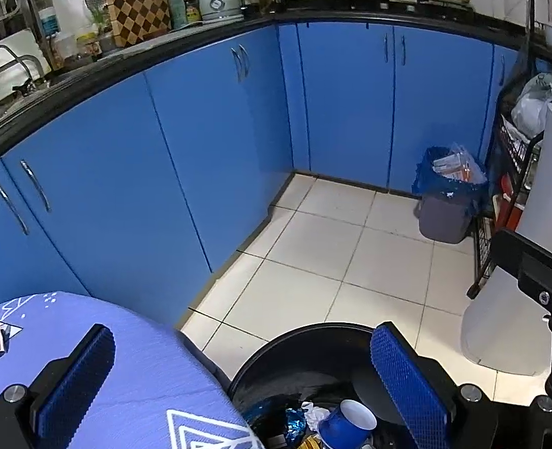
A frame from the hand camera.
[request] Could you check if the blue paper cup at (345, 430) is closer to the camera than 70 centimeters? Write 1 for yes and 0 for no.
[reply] 1
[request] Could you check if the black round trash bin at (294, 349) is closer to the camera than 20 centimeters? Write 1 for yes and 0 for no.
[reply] 0
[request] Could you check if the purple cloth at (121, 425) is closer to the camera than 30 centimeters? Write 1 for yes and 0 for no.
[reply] 1
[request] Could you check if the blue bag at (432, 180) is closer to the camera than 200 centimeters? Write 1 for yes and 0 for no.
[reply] 1
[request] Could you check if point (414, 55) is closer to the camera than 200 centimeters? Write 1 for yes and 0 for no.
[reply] 1
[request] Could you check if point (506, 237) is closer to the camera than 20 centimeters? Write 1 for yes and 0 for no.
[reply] 1
